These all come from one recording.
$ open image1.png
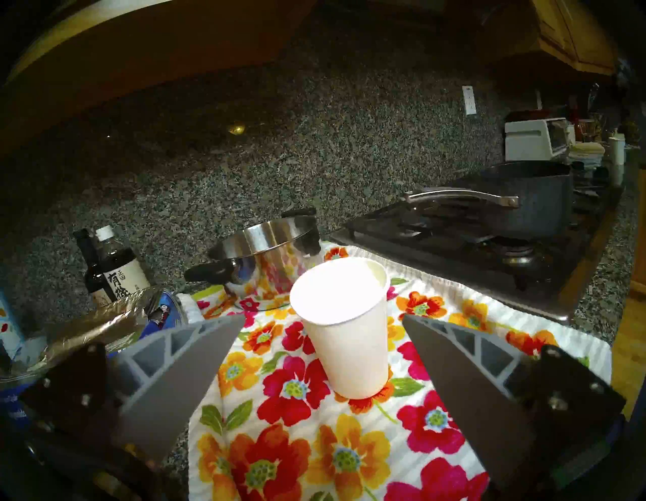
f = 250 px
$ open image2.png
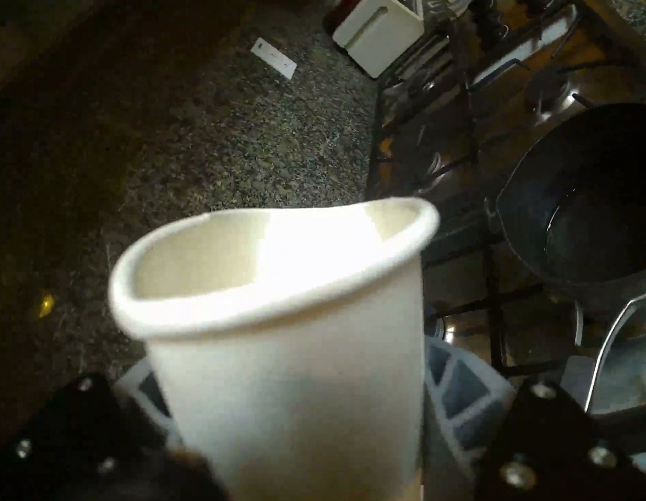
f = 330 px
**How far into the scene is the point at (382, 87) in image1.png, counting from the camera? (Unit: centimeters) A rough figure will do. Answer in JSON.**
{"result_cm": 68}

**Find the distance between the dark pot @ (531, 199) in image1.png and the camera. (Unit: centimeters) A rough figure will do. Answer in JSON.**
{"result_cm": 30}

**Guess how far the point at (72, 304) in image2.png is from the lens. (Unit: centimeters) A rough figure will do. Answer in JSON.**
{"result_cm": 35}

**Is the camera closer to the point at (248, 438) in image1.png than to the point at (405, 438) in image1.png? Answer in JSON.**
{"result": false}

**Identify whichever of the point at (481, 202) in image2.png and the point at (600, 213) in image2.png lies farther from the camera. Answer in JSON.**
{"result": "point at (481, 202) in image2.png"}

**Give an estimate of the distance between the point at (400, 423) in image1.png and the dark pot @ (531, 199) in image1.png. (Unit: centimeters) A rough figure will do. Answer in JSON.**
{"result_cm": 33}

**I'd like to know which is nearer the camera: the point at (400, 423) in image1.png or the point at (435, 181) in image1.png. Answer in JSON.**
{"result": "point at (400, 423) in image1.png"}

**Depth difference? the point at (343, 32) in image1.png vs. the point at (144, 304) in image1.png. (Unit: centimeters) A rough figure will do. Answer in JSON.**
{"result_cm": 30}

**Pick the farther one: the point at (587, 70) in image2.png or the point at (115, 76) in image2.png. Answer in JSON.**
{"result": "point at (115, 76) in image2.png"}

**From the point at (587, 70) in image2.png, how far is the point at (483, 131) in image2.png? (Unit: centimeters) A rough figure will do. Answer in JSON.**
{"result_cm": 16}

